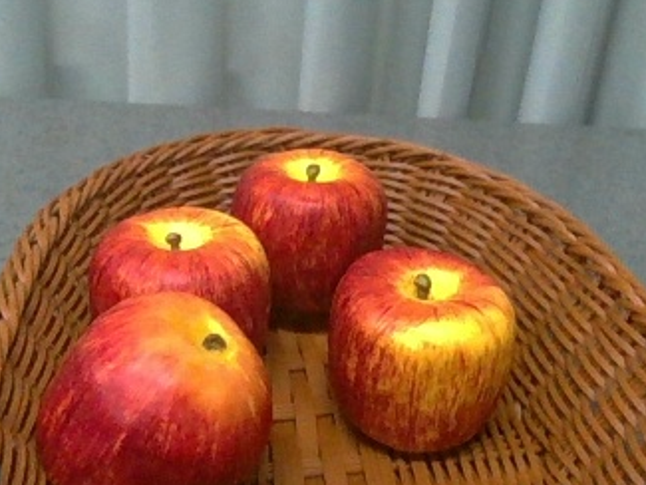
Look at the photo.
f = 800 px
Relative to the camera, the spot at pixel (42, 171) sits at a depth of 0.516 m.
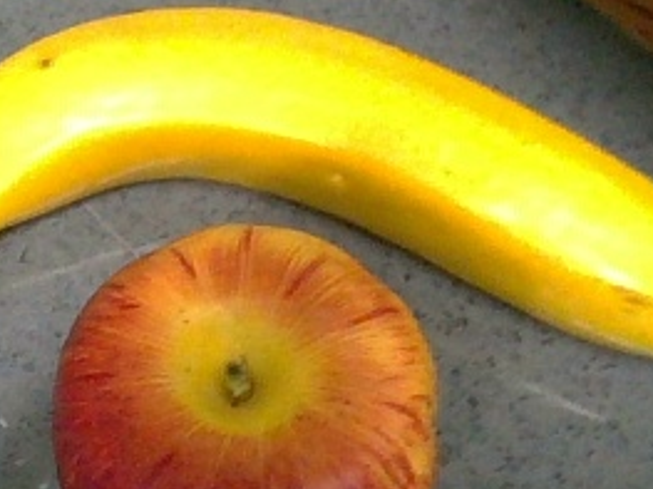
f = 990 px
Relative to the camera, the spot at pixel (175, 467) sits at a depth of 0.148 m.
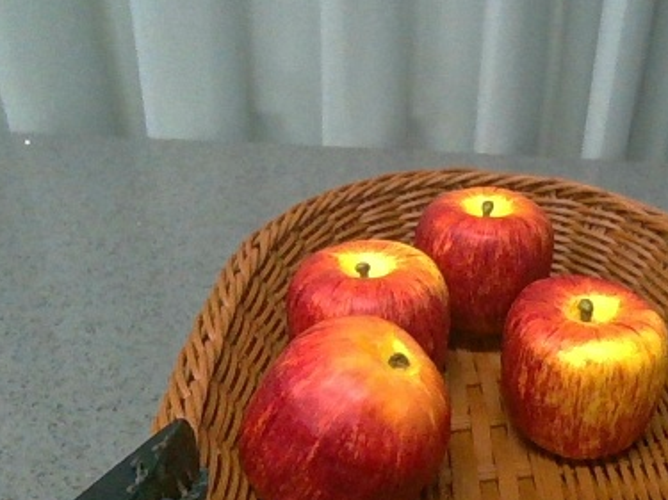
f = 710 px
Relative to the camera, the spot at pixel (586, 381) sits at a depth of 0.259 m.
